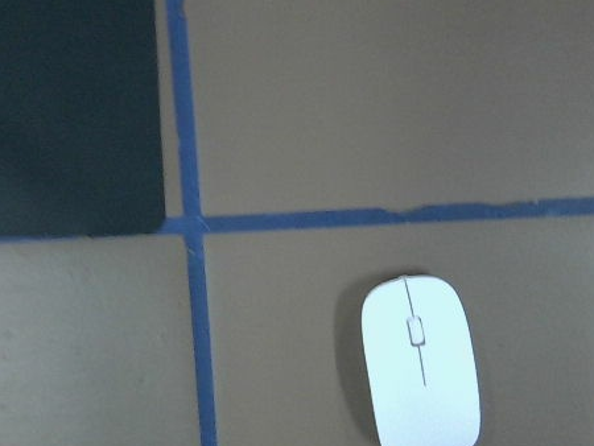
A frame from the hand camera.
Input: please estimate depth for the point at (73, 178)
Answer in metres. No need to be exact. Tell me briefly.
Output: The camera is 0.33 m from the point at (73, 178).
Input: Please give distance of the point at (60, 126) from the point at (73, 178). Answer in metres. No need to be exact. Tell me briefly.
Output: I get 0.03 m.
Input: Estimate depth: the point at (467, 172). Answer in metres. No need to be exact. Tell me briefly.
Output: I'd estimate 0.33 m.
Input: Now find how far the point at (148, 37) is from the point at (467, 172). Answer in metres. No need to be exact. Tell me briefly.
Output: Approximately 0.18 m.
